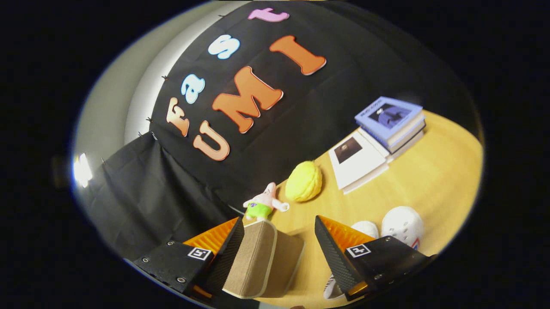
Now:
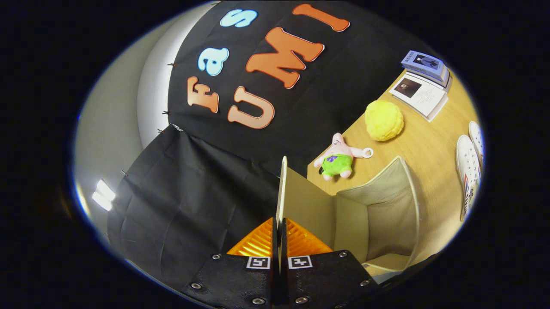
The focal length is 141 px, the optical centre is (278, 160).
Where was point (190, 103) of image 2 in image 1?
[167, 120]
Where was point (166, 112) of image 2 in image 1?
[149, 119]
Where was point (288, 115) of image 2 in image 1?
[241, 155]
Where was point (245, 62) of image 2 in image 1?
[213, 99]
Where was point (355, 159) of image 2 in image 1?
[274, 209]
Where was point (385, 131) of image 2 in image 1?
[294, 195]
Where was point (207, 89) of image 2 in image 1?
[182, 113]
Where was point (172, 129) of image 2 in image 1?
[149, 136]
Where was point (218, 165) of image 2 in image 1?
[176, 181]
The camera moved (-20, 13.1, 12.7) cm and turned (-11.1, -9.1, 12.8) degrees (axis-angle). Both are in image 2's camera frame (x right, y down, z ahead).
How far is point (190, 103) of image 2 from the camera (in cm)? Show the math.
In image 1: (167, 120)
Lens distortion: too large to triangulate
Estimated depth ≈ 84.5 cm
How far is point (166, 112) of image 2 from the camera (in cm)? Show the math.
In image 1: (149, 119)
Lens distortion: too large to triangulate
Estimated depth ≈ 93.3 cm
